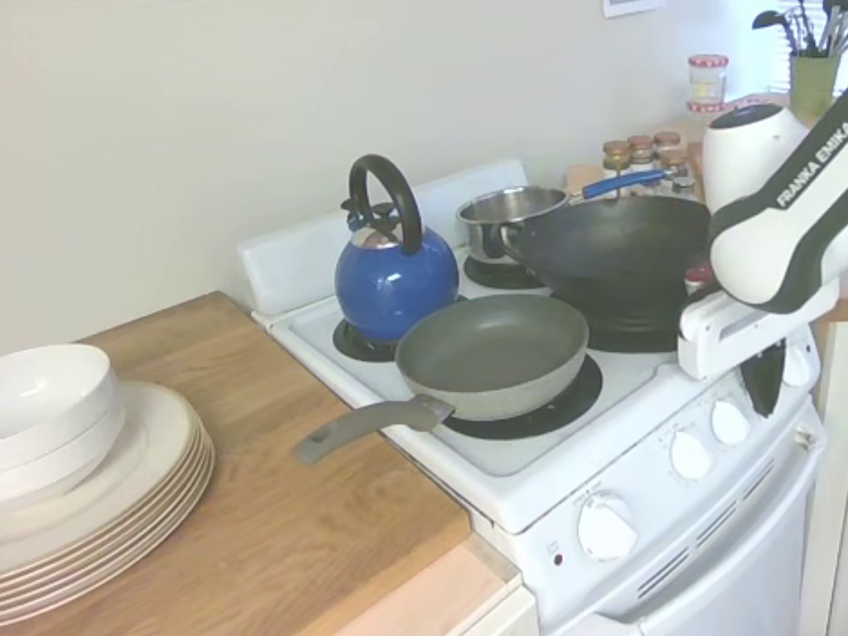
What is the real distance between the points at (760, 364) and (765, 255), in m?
0.260
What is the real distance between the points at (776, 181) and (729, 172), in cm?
12.7
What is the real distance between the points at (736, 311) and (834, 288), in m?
0.136
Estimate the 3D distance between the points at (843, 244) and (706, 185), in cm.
15.8
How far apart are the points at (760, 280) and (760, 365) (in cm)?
24.4
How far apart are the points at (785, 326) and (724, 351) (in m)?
0.083
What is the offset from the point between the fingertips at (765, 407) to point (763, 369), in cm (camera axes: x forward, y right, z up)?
-3.9, -1.5, 5.1
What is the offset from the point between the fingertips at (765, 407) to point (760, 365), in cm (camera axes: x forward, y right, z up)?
-4.3, -2.0, 5.6
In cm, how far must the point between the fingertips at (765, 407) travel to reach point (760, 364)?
7.6
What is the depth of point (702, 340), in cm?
69.3
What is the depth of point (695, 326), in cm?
69.1
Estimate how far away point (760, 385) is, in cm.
76.5
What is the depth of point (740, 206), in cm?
55.3
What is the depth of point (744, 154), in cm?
63.4
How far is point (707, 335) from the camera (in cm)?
69.4
